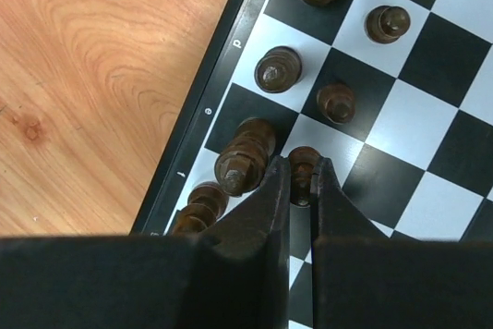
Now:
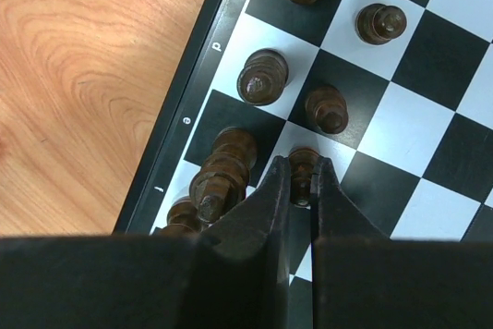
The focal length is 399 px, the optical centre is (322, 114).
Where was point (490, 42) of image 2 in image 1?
[492, 44]
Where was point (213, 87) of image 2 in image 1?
[233, 81]
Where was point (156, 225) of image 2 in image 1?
[177, 208]
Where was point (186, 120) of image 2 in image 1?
[208, 111]
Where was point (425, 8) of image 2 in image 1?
[430, 11]
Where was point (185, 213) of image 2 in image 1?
[204, 196]
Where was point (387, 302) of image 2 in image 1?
on the gripper
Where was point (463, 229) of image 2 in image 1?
[466, 223]
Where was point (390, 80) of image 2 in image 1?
[397, 78]
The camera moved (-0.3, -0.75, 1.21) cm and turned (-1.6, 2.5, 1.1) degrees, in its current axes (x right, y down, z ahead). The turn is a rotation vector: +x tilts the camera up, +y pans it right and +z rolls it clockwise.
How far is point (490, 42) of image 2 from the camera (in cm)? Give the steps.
Match in image 1: (492, 44)
Lens distortion: small
Without the rotation = (492, 44) rotated by (1.6, -2.5, -1.1) degrees = (471, 31)
Disparity in x = 471 - 490 = -19 px
Pixels from centre = 471 - 322 = 149 px
Depth = (focal length * move right - pixels from centre * move ahead) / disparity = (399 * (-0.3) - 149 * 1.21) / (-19) = (-119.7 - 180.29) / (-19) = -299.99 / (-19) = 15.8 cm
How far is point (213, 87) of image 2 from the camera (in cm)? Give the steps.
Match in image 1: (233, 81)
Lens distortion: small
Without the rotation = (233, 81) rotated by (1.6, -2.5, -1.1) degrees = (214, 71)
Disparity in y = 71 - 87 = -16 px
Pixels from centre = 71 - 114 = -43 px
Depth = (focal length * move down - pixels from centre * move ahead) / disparity = (399 * (-0.75) - (-43) * 1.21) / (-16) = (-299.25 - (-52.03)) / (-16) = -247.22 / (-16) = 15.5 cm
